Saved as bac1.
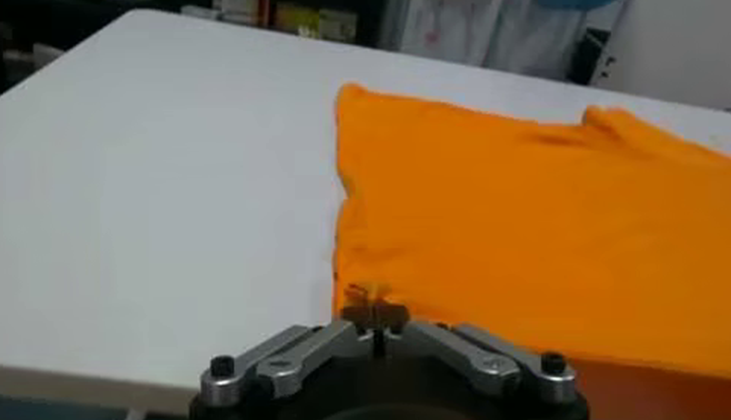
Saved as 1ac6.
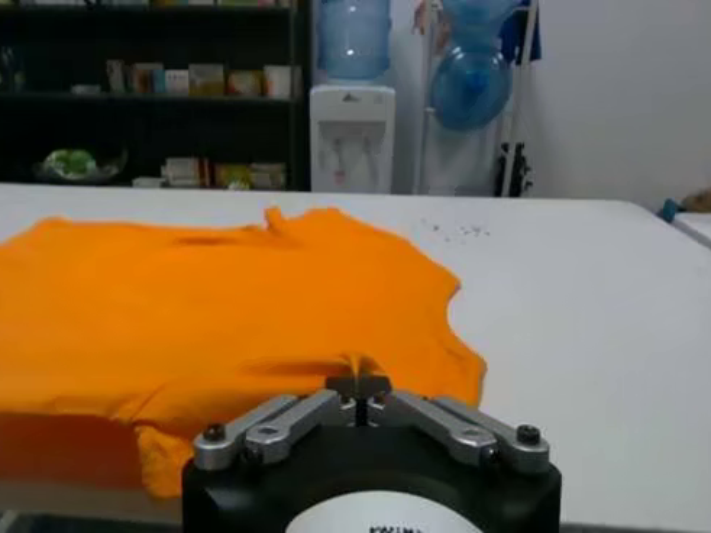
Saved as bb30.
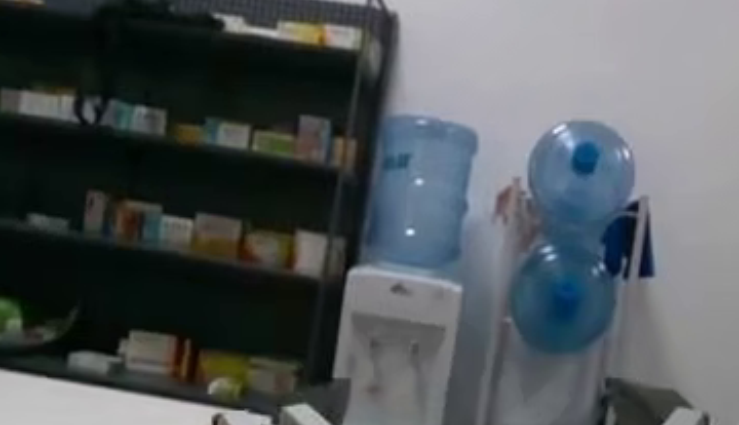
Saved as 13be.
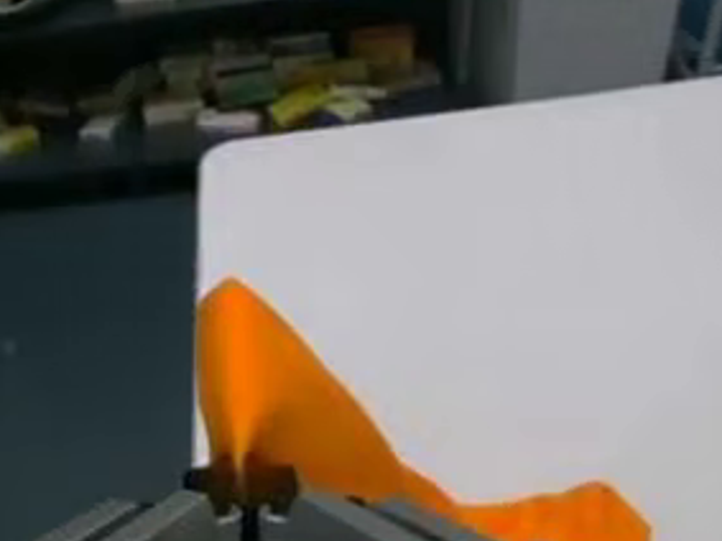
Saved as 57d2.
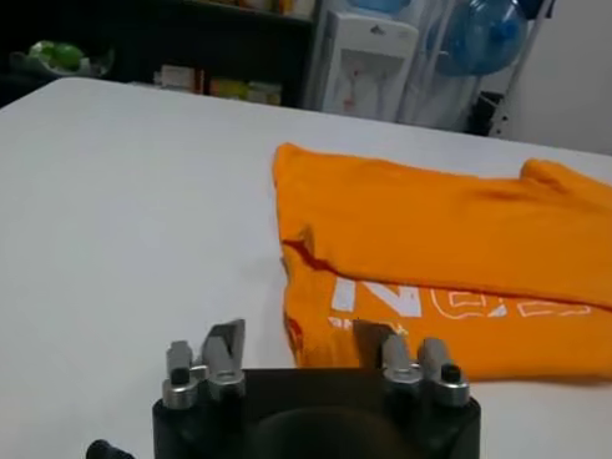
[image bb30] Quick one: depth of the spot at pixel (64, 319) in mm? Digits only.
2185
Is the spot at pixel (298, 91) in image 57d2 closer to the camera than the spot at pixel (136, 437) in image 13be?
no
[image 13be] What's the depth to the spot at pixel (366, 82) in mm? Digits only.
2000
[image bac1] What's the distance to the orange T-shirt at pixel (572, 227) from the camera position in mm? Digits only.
426
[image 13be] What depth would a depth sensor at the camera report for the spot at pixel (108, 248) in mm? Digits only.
1815
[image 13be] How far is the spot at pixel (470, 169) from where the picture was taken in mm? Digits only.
625
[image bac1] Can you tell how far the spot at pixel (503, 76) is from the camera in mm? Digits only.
758
